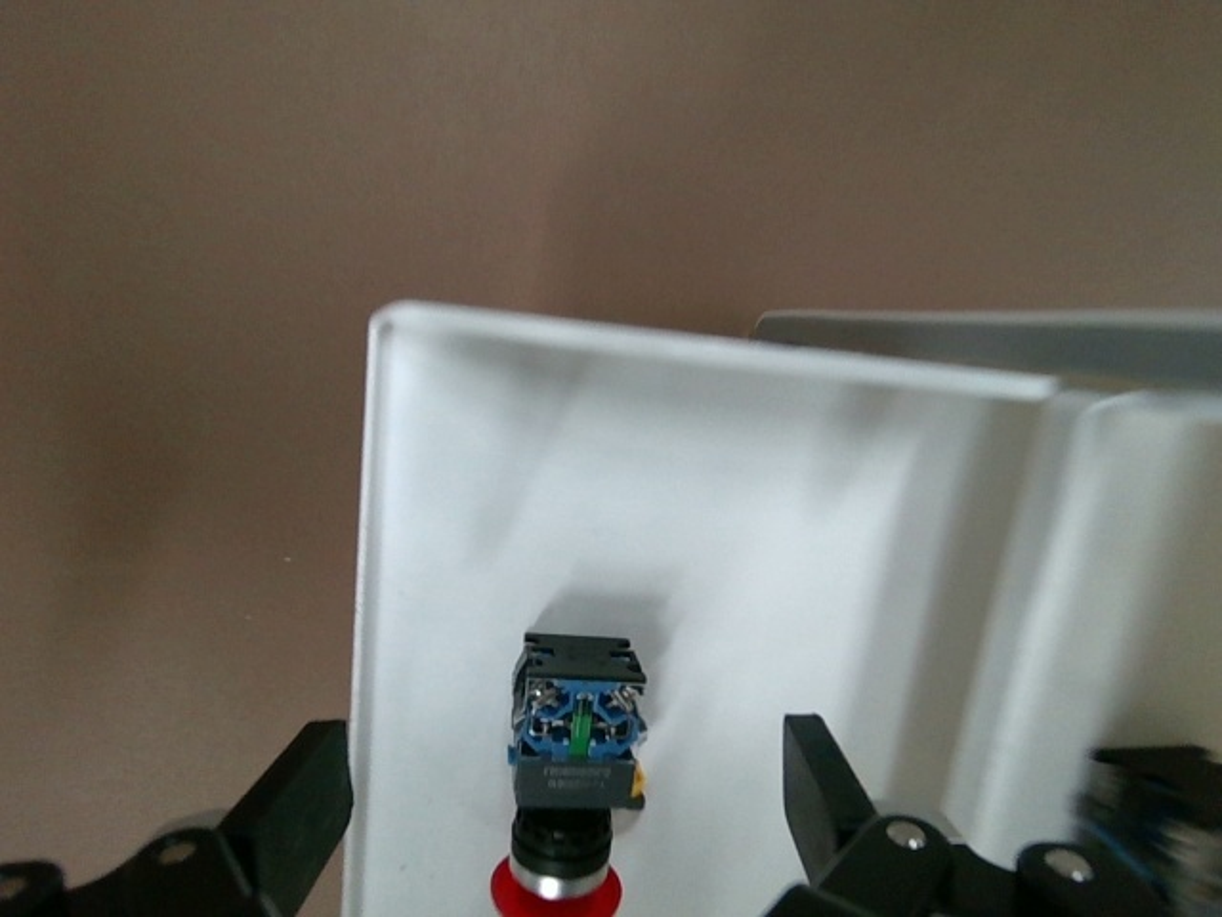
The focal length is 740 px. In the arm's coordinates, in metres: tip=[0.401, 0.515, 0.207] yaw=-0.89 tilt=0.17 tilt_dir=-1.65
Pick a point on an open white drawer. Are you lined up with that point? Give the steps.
Open white drawer: pixel (764, 495)
Where the gripper would land: (551, 605)
Gap right in the image ~ 0.066 m
Gap up in the image ~ 0.033 m
Image right, in the arm's axes = (cos(yaw), sin(yaw)) = (cos(-0.89), sin(-0.89)) = (0.629, -0.777)
Image up, in the arm's axes = (-sin(yaw), cos(yaw)) = (0.777, 0.629)
Move = gap right * image right + gap up * image up = 0.066 * (0.629, -0.777) + 0.033 * (0.777, 0.629) = (0.067, -0.031) m
Goal = tip + move = (0.401, 0.515) + (0.067, -0.031) = (0.468, 0.484) m
Distance to move = sqrt(0.067**2 + (-0.031)**2) = 0.074 m
Lined up (within 0.02 m)? 0.074 >= 0.02, so no
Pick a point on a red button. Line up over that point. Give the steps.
Red button: pixel (575, 749)
Where the gripper would land: (551, 605)
Gap right in the image ~ 0.004 m
Gap up in the image ~ -0.030 m
Image right, in the arm's axes = (cos(yaw), sin(yaw)) = (cos(-0.89), sin(-0.89)) = (0.629, -0.777)
Image up, in the arm's axes = (-sin(yaw), cos(yaw)) = (0.777, 0.629)
Move = gap right * image right + gap up * image up = 0.004 * (0.629, -0.777) + (-0.030) * (0.777, 0.629) = (-0.021, -0.022) m
Goal = tip + move = (0.401, 0.515) + (-0.021, -0.022) = (0.380, 0.493) m
Distance to move = sqrt((-0.021)**2 + (-0.022)**2) = 0.030 m
Lined up already (within 0.02 m)? 0.030 >= 0.02, so no
